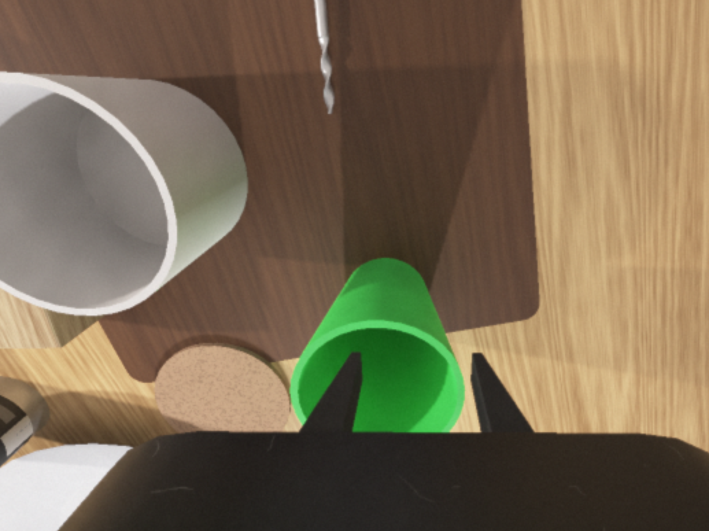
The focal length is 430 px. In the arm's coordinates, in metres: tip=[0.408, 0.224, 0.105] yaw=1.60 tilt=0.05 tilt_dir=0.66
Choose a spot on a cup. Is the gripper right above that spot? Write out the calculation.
Cup: pixel (390, 357)
Where the gripper would land: (413, 300)
Offset right in the image ≈ -0.013 m
Offset up in the image ≈ -0.047 m
Image right, in the arm's axes = (cos(yaw), sin(yaw)) = (cos(1.60), sin(1.60)) = (-0.029, 1.000)
Image up, in the arm's axes = (-sin(yaw), cos(yaw)) = (-1.000, -0.029)
Move = offset right × image right + offset up × image up = -0.013 × (-0.029, 1.000) + (-0.047) × (-1.000, -0.029) = (0.047, -0.012) m
New position = tip + move = (0.408, 0.224) + (0.047, -0.012) = (0.455, 0.212) m
Distance to move = √(0.047² + (-0.012)²) = 0.049 m
Lined up (within 0.02 m)? 0.049 ≥ 0.02, so no
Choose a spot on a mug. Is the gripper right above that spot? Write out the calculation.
Mug: pixel (93, 190)
Where the gripper would land: (413, 300)
Offset right in the image ≈ -0.167 m
Offset up in the image ≈ 0.043 m
Image right, in the arm's axes = (cos(yaw), sin(yaw)) = (cos(1.60), sin(1.60)) = (-0.029, 1.000)
Image up, in the arm's axes = (-sin(yaw), cos(yaw)) = (-1.000, -0.029)
Move = offset right × image right + offset up × image up = -0.167 × (-0.029, 1.000) + 0.043 × (-1.000, -0.029) = (-0.038, -0.168) m
New position = tip + move = (0.408, 0.224) + (-0.038, -0.168) = (0.370, 0.056) m
Distance to move = √((-0.038)² + (-0.168)²) = 0.172 m
Lined up (within 0.02 m)? 0.172 ≥ 0.02, so no
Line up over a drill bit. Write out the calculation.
Drill bit: pixel (322, 33)
Where the gripper would land: (413, 300)
Offset right in the image ≈ -0.041 m
Offset up in the image ≈ 0.113 m
Image right, in the arm's axes = (cos(yaw), sin(yaw)) = (cos(1.60), sin(1.60)) = (-0.029, 1.000)
Image up, in the arm's axes = (-sin(yaw), cos(yaw)) = (-1.000, -0.029)
Move = offset right × image right + offset up × image up = -0.041 × (-0.029, 1.000) + 0.113 × (-1.000, -0.029) = (-0.112, -0.044) m
New position = tip + move = (0.408, 0.224) + (-0.112, -0.044) = (0.296, 0.180) m
Distance to move = √((-0.112)² + (-0.044)²) = 0.120 m
Lined up to begin with (within 0.02 m)? 0.120 ≥ 0.02, so no
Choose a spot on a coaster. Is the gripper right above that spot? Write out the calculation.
Coaster: pixel (221, 390)
Where the gripper would land: (413, 300)
Offset right in the image ≈ -0.125 m
Offset up in the image ≈ -0.087 m
Image right, in the arm's axes = (cos(yaw), sin(yaw)) = (cos(1.60), sin(1.60)) = (-0.029, 1.000)
Image up, in the arm's axes = (-sin(yaw), cos(yaw)) = (-1.000, -0.029)
Move = offset right × image right + offset up × image up = -0.125 × (-0.029, 1.000) + (-0.087) × (-1.000, -0.029) = (0.091, -0.122) m
New position = tip + move = (0.408, 0.224) + (0.091, -0.122) = (0.499, 0.102) m
Distance to move = √(0.091² + (-0.122)²) = 0.152 m
Lined up (within 0.02 m)? 0.152 ≥ 0.02, so no
